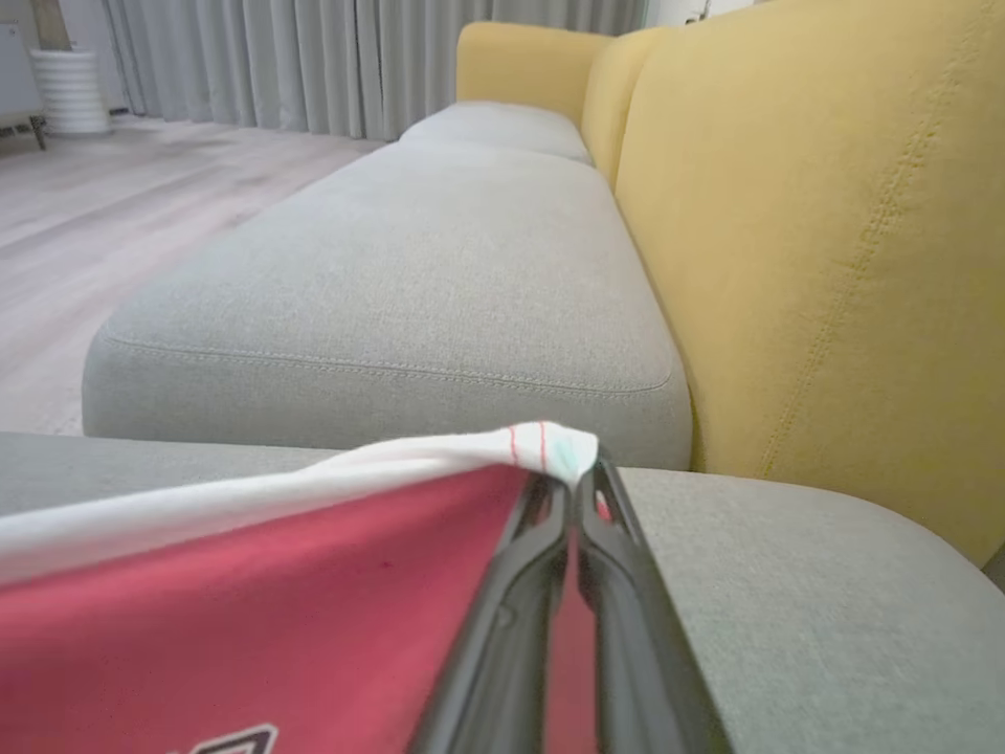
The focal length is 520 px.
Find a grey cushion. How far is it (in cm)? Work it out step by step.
Position in the image: (425, 302)
Edges: (153, 283), (659, 311)
Size in the image = √((659 - 153)² + (311 - 283)²) = 507 px
True size ≈ 50.0 cm
Distance from the camera = focal length × true size / size in the image = 520 × 50.0 / 507 = 51.3 cm
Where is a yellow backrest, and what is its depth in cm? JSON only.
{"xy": [928, 186], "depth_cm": 30.6}
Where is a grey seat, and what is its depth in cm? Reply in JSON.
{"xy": [872, 656], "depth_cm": 22.2}
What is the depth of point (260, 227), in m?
0.599
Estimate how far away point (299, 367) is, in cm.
42.8
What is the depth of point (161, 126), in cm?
273.5
